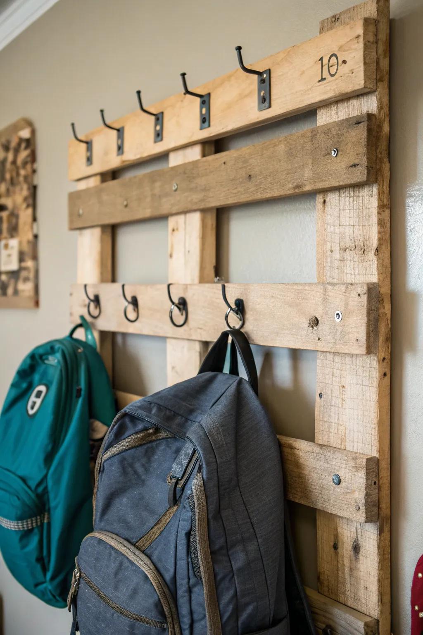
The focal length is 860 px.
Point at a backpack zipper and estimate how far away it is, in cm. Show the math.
Location: (117, 606)
Edge pixels: (77, 579), (166, 627)
Apparent span = √((166 - 77)² + (627 - 579)²) = 101 px
True span ≈ 17.2 cm
Distance from the camera = focal length × true span / apparent span = 860 × 17.2 / 101 = 146.5 cm
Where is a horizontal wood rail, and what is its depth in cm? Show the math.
Location: (238, 100)
Edge pixels: (68, 164), (373, 49)
Apparent span = √((373 - 68)² + (164 - 49)²) = 326 px
True span ≈ 59.4 cm
Distance from the camera = focal length × true span / apparent span = 860 × 59.4 / 326 = 156.7 cm
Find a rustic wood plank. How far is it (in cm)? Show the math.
Location: (260, 313)
Edge pixels: (70, 306), (375, 321)
Apparent span = √((375 - 70)² + (321 - 306)²) = 305 px
True span ≈ 55.6 cm
Distance from the camera = focal length × true span / apparent span = 860 × 55.6 / 305 = 156.8 cm
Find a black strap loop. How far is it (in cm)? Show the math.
Location: (221, 356)
Edge pixels: (212, 345), (256, 371)
Apparent span = √((256 - 212)² + (371 - 345)²) = 51 px
True span ≈ 9.5 cm
Distance from the camera = focal length × true span / apparent span = 860 × 9.5 / 51 = 160.2 cm
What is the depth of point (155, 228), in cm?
194.1
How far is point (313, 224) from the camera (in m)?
1.558
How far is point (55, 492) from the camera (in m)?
1.841
